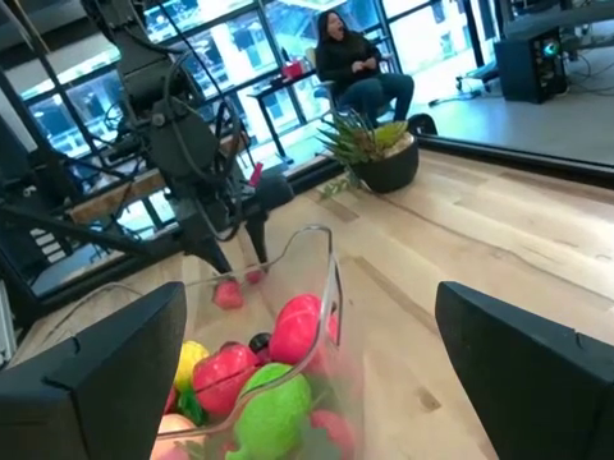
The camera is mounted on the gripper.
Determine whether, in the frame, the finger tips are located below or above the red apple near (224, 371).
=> Above.
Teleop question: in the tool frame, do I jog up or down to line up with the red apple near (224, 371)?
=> Down.
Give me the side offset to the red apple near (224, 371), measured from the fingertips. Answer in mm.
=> 53 millimetres left.
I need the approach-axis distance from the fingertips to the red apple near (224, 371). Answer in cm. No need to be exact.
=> 15 centimetres.
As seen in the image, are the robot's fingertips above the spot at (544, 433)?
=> Yes.
